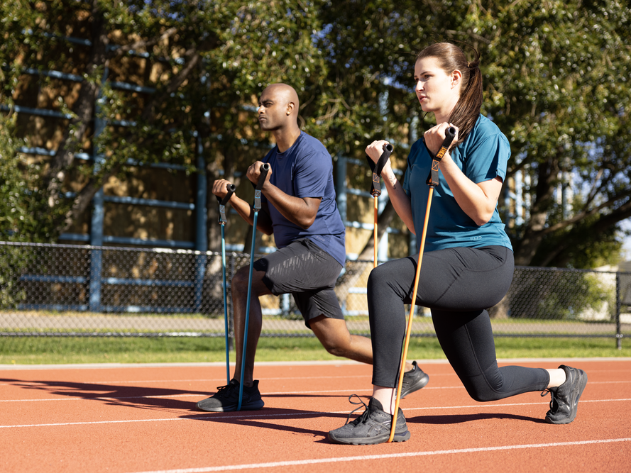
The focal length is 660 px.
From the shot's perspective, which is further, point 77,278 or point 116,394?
point 77,278

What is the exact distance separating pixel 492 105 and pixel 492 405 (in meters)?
9.16

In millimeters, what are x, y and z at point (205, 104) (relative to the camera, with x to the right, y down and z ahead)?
(-2445, -2933, 14614)

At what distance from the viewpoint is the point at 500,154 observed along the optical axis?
3.23 metres

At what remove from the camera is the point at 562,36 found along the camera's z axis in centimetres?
1256

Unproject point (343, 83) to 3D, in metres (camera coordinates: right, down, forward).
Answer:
(0.58, -3.23, 13.88)

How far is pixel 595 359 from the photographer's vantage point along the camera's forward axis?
9733mm

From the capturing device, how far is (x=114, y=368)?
7.35 meters

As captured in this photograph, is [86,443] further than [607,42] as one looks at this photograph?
No

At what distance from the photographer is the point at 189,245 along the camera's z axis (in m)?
17.9

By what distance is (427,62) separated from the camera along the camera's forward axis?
3.38 metres

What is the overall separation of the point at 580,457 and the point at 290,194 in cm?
238

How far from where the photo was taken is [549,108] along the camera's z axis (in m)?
13.6

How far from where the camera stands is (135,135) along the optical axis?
14.8m

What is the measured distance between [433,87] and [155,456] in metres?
2.27

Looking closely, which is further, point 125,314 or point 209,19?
point 209,19

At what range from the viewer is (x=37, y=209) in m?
13.7

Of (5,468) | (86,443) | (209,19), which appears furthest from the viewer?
(209,19)

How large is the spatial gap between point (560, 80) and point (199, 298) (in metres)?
8.57

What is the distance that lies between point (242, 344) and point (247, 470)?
159 centimetres

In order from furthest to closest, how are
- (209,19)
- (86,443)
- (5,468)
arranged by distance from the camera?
1. (209,19)
2. (86,443)
3. (5,468)

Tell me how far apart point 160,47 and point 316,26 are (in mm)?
5210

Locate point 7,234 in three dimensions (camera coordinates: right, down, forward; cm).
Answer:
(-597, -4, 1270)
